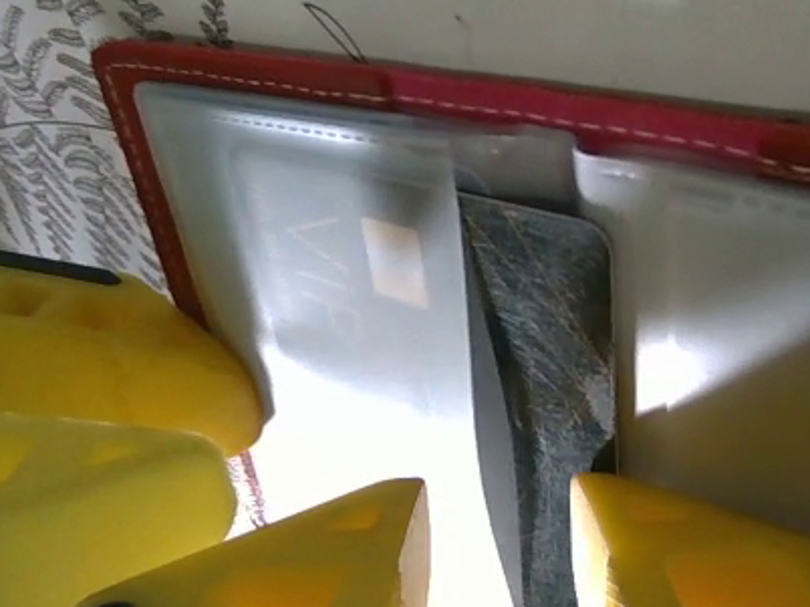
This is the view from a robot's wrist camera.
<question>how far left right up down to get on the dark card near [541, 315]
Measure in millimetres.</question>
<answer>The offset is 4 mm to the right and 25 mm up.</answer>
